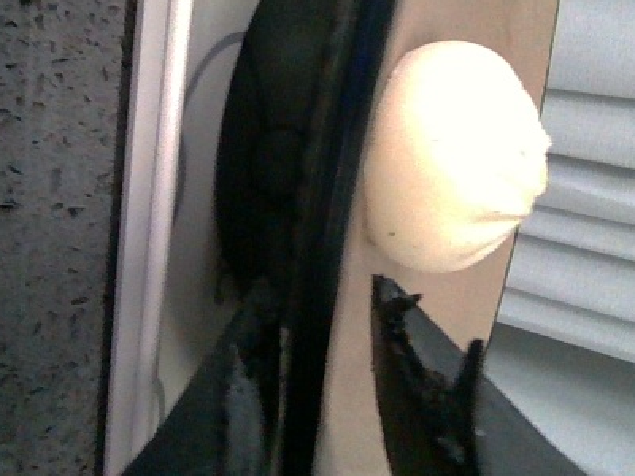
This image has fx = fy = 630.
approach-axis distance from fingertips to the cream-white bun ... 4.5 cm
TCP lateral offset to the cream-white bun ... 3.5 cm right
